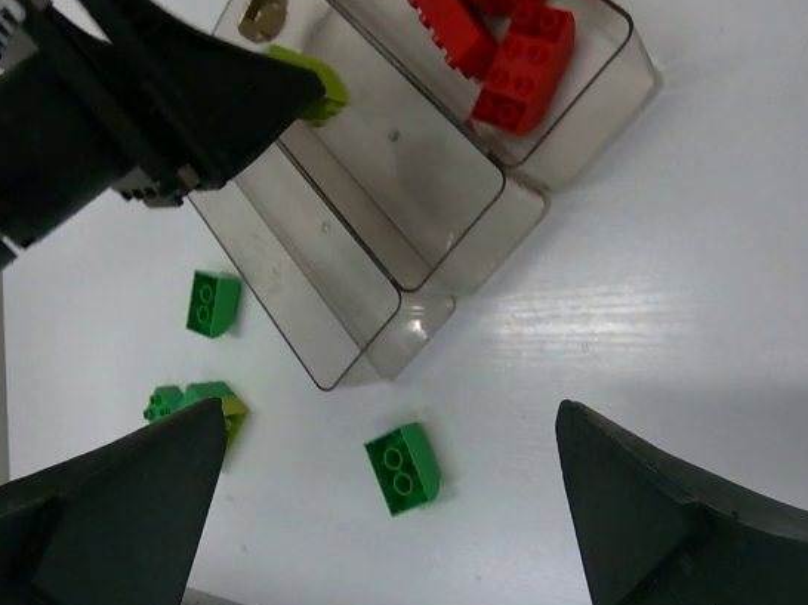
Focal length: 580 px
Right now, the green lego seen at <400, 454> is 20.3 cm from the gripper tips.
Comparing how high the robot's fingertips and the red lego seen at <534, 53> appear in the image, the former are lower.
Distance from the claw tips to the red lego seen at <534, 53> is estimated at 23.1 cm.
